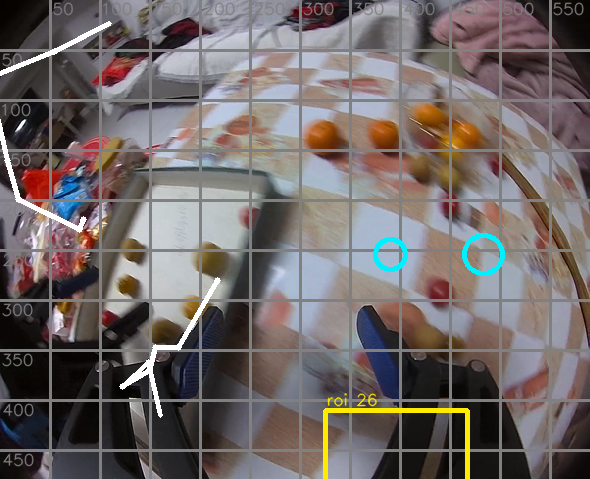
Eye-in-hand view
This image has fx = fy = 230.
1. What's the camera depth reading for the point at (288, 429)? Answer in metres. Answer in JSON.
{"value_m": 0.145}
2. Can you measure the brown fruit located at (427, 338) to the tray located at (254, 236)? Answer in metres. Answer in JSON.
{"value_m": 0.155}
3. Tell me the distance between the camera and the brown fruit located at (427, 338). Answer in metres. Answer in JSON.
{"value_m": 0.131}
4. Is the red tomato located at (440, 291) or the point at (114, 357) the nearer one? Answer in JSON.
{"value": "point at (114, 357)"}
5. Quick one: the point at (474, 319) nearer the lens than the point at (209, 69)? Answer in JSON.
{"value": true}
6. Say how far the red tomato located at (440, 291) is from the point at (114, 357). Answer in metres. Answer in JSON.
{"value_m": 0.236}
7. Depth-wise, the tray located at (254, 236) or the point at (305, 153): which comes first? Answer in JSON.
{"value": "tray located at (254, 236)"}
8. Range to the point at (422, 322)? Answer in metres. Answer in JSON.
{"value_m": 0.154}
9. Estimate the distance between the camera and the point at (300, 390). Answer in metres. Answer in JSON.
{"value_m": 0.157}
